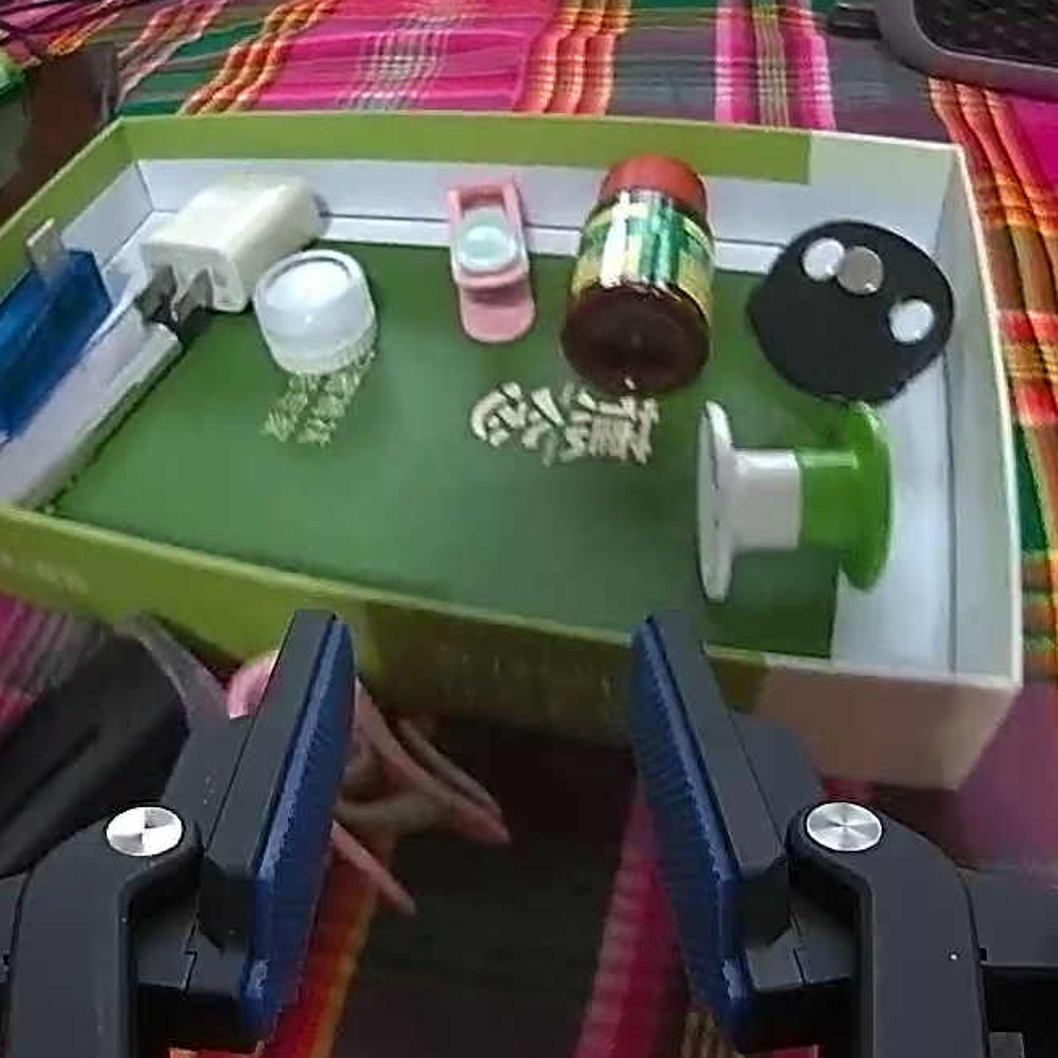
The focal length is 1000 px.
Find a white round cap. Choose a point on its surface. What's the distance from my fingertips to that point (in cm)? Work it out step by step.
Where the fingertips would meet: at (490, 664), depth ≈ 12.9 cm
White round cap: at (313, 301), depth ≈ 22.8 cm
Forward = object depth − fingertip depth = 22.8 − 12.9 = 9.9 cm
Right of the fingertips ≈ -4.0 cm
Down from the fingertips ≈ -5.7 cm
Distance = √(forward² + right² + down²) = √(9.9² + (-4.0)² + (-5.7)²) = 12.1 cm
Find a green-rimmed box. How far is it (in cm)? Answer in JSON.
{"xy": [492, 520], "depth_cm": 19.7}
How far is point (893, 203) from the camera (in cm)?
22.9
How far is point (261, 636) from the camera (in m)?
0.164
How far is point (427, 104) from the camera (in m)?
0.335
